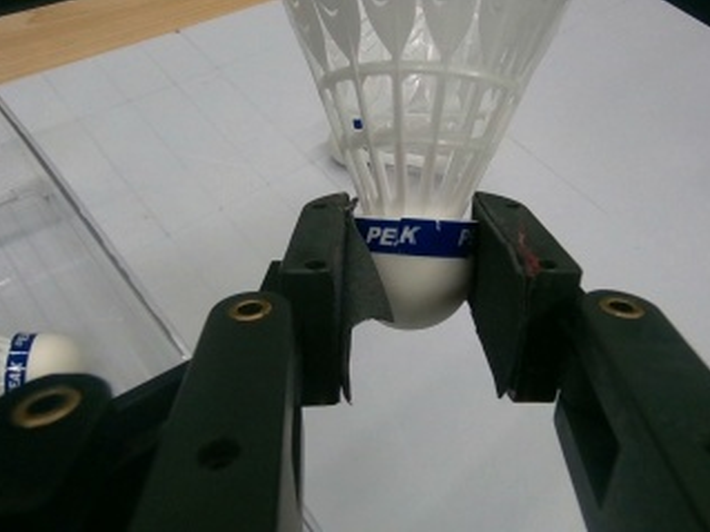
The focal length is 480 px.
Q: Report the point-to-point distance between the tray located at (47, 208) and the point at (504, 408).
[A] 24.4cm [B] 12.6cm
A: [A] 24.4cm
Q: Report the point-to-point distance between the point at (194, 145) and the point at (504, 421).
[A] 15.6cm [B] 45.5cm [C] 31.9cm [D] 22.3cm
A: [D] 22.3cm
Q: Report the point-to-point distance between the point at (163, 150) and the point at (617, 125).
[A] 30.1cm [B] 60.1cm
A: [A] 30.1cm
Q: Report the point-to-point distance between the point at (188, 119) and the point at (83, 143).
[A] 10.8cm [B] 5.8cm
A: [B] 5.8cm
Q: Depth estimate for the tray located at (47, 208), please.
[A] 12.2cm [B] 25.2cm
A: [B] 25.2cm
Q: In this image, which is closer: the point at (163, 150) or the point at (617, 125)?
[A] the point at (163, 150) [B] the point at (617, 125)
A: [A] the point at (163, 150)
Q: Is the point at (188, 119) at a shallower depth than the point at (504, 421)?
[A] Yes [B] No
A: [B] No
